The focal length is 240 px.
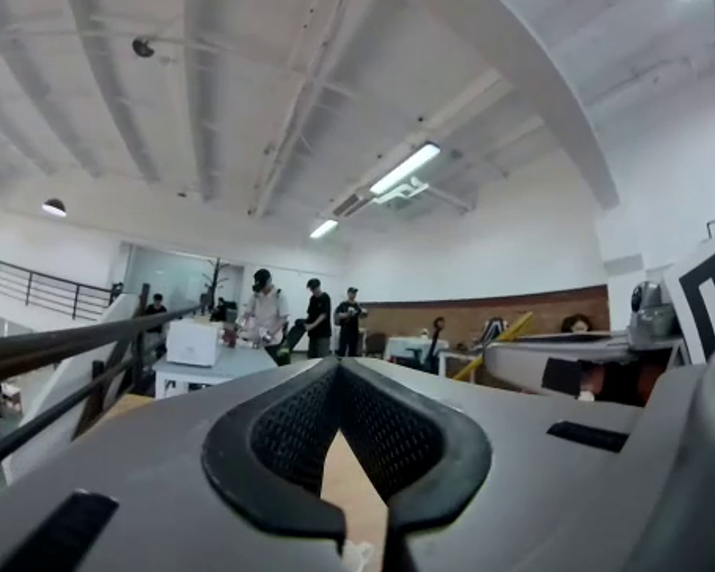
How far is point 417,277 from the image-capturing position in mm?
4367

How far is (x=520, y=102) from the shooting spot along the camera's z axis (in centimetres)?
185.2

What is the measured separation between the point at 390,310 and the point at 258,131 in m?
4.027

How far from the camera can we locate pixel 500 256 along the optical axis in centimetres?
304.0

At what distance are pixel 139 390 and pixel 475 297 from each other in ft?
12.416

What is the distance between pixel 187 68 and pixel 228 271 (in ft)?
15.118

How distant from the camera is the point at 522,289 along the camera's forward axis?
2.781 meters

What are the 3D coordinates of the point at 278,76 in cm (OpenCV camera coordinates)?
(-80.8, -221.6, 183.2)

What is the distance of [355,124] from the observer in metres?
2.550

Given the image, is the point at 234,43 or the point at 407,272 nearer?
the point at 234,43

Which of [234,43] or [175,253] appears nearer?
[234,43]

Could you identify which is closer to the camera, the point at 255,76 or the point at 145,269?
the point at 255,76

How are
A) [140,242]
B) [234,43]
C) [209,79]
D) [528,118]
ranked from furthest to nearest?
[140,242] > [528,118] > [209,79] > [234,43]

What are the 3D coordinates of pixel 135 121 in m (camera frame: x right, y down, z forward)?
(-3.402, -2.393, 2.170)

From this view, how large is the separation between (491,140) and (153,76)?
431.5 cm

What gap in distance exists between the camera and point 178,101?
192.4 centimetres

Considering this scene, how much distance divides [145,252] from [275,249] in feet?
10.650

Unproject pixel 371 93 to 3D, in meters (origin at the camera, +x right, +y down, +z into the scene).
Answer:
(0.201, -2.057, 2.054)

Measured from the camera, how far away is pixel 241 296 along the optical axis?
5.553m

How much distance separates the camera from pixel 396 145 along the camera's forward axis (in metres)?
2.884

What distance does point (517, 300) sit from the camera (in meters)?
2.834

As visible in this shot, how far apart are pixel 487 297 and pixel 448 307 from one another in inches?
27.91

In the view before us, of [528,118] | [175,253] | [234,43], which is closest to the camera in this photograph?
[234,43]
